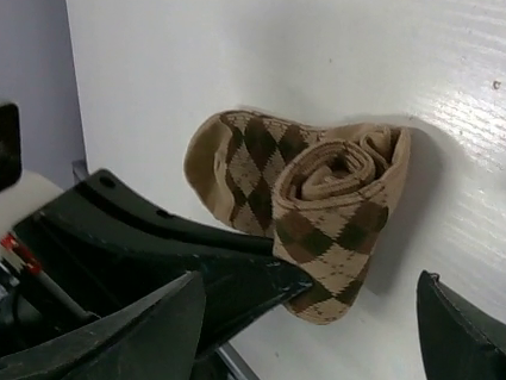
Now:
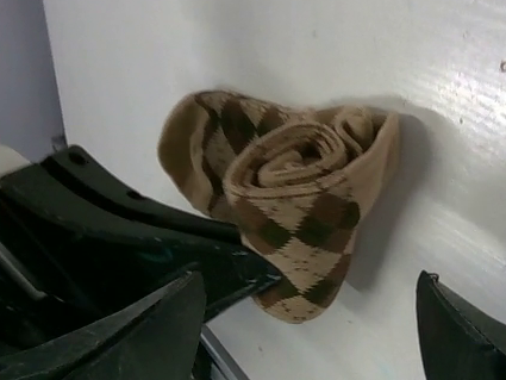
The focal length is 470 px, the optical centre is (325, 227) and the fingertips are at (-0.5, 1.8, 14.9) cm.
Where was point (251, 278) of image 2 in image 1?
[284, 286]
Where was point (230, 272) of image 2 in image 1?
[264, 282]
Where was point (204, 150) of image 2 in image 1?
[227, 165]
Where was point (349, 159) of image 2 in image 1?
[377, 170]
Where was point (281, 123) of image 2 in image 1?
[301, 139]
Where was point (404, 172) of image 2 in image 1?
[415, 180]
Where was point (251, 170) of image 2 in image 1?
[294, 186]
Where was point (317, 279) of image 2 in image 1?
[349, 280]
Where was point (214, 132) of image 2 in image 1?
[238, 148]
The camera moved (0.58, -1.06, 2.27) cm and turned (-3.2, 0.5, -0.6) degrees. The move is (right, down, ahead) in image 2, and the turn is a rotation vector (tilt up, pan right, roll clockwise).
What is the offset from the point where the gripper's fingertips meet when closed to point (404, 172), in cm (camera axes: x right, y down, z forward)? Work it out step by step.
Match in image 1: (415, 180)
Lens distortion: small
With the camera's turn undone = (415, 180) rotated by (3.2, -0.5, 0.6) degrees = (412, 154)
Shift in y = 154 − 172 = -18 px
Pixels from centre = 154 − 227 = -73 px
Depth = (focal length × move down − pixels from centre × move ahead) / shift = (470 × (-1.06) − (-73) × 2.27) / (-18) = (-498.2 − (-165.71)) / (-18) = -332.49 / (-18) = 18.5 cm
Right of the camera = (x − centre x) × depth / focal length = (404 − 325) × 18.5 / 470 = 3.1 cm
Down from the camera = (y − centre y) × depth / focal length = (172 − 227) × 18.5 / 470 = -2.2 cm
Offset = (right, down, depth) − fingertips = (3.1, -2.2, 18.5) − (-0.5, 1.8, 14.9) = (3.6, -4.0, 3.6) cm
If I closed now, would that point be between the fingertips? no
